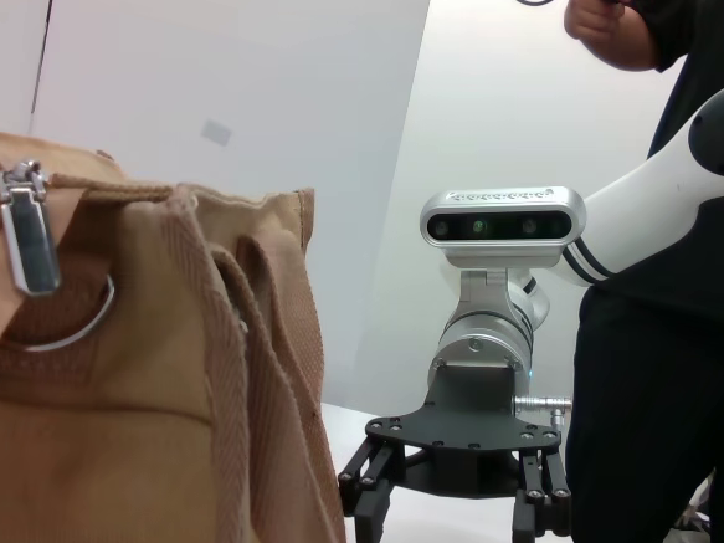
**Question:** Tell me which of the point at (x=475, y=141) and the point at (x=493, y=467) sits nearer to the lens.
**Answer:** the point at (x=493, y=467)

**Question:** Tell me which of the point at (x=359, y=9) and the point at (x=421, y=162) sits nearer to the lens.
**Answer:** the point at (x=359, y=9)

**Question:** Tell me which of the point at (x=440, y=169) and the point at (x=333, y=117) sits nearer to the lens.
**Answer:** the point at (x=333, y=117)

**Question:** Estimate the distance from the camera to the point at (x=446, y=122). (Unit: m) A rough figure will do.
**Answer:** 1.6m

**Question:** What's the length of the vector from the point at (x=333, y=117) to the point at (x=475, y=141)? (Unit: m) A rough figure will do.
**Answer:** 0.8m

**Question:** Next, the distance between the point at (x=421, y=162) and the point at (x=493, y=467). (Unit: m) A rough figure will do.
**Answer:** 1.4m

